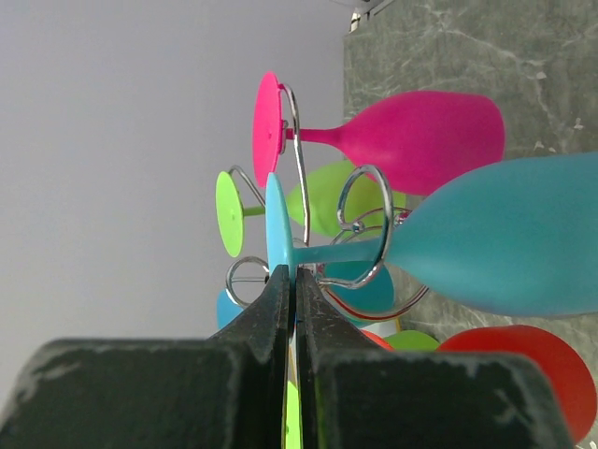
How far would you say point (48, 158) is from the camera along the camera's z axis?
0.510 metres

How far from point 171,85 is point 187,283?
12.69 inches

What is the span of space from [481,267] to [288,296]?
8.5 centimetres

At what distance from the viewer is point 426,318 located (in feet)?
1.855

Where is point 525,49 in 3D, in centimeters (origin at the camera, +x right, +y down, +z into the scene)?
(26.5, -20.7, 42.1)

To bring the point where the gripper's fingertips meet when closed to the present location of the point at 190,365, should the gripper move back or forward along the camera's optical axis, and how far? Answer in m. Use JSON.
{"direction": "back", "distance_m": 0.117}

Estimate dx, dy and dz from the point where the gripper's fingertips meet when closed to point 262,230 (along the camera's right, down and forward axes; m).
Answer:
(-0.067, -0.012, 0.523)

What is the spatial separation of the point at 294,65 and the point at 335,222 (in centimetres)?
45.2

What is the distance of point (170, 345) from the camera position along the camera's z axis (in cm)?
3.5

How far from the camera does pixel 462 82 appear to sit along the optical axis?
0.498 m

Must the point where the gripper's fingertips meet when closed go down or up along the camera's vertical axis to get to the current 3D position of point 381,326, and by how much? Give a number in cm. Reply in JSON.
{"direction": "down", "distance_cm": 13.1}

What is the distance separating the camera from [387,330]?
21.70 inches

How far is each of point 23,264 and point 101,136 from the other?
0.211 meters

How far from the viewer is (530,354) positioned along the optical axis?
22.0 cm

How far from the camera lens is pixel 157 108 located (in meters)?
0.572

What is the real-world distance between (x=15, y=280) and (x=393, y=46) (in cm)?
68.1

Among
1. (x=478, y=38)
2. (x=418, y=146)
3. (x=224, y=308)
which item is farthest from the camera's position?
(x=478, y=38)

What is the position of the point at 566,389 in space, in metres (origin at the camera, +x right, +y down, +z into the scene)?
(0.157, 0.095, 0.212)

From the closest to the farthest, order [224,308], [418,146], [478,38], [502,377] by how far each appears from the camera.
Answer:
[502,377]
[418,146]
[224,308]
[478,38]

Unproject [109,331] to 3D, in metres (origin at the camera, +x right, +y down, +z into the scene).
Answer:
(-0.292, 0.162, 0.562)

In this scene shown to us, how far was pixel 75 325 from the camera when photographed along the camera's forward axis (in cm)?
54.1

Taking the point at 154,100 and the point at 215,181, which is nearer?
the point at 154,100

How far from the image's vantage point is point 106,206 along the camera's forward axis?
1.802 ft

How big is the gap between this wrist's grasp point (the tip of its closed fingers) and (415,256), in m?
0.051

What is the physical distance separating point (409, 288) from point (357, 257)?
470mm

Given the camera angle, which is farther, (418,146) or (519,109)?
(519,109)

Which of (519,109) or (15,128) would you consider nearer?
(519,109)
